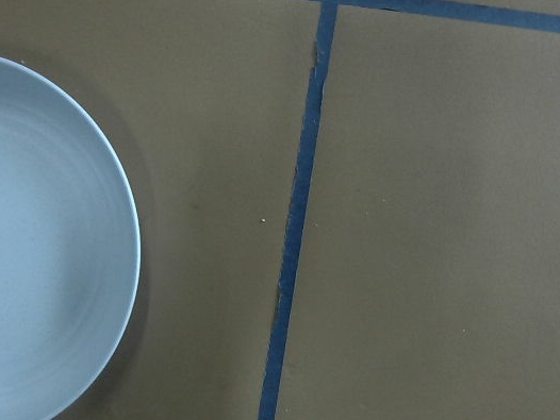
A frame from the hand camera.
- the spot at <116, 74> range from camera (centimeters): 29.5
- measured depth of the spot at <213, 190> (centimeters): 29.7
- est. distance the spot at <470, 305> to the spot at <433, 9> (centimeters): 17.8
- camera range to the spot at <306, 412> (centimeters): 29.8
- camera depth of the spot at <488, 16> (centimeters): 29.5
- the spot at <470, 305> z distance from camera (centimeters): 29.7
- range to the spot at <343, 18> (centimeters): 29.5
